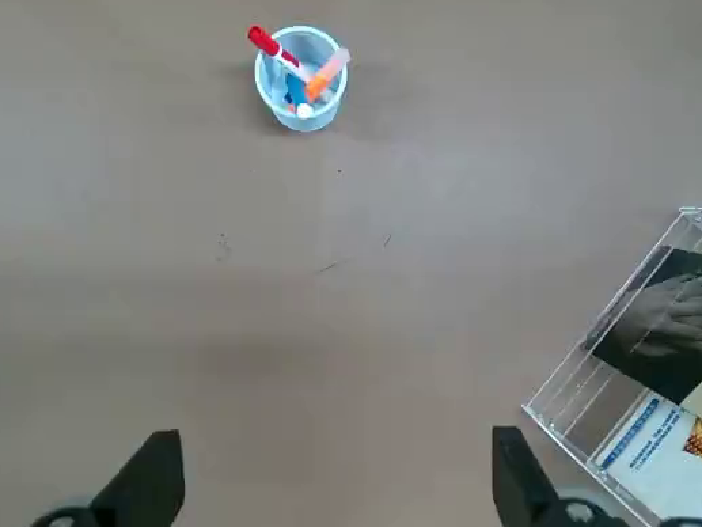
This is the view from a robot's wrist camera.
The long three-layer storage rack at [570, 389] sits 25.1 in from the camera.
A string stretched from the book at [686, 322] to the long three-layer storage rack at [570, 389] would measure 6.3 in.
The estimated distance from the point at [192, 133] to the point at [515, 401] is 19.7 in.
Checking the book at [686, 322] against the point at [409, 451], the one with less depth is the book at [686, 322].
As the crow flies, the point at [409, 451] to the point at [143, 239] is 15.9 in.
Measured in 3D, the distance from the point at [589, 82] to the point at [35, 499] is 32.4 in.
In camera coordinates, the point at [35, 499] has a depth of 25.1 in.
